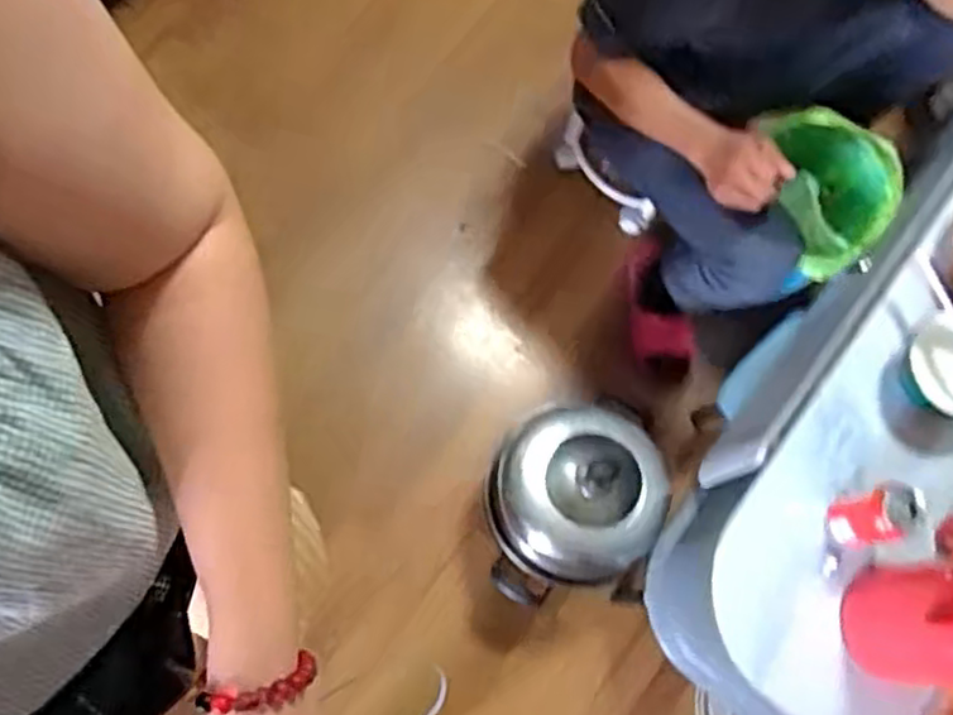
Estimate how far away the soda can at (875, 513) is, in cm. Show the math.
Endpoints: (825, 528), (926, 506)
Actual span ≈ 12.4 cm
Span in pixels = √((926 - 825)² + (528 - 506)²) = 103 px
Focal length ≈ 870 px
Depth = focal length · actual span / span in pixels = 870 · 12.4 / 103 = 104.7 cm
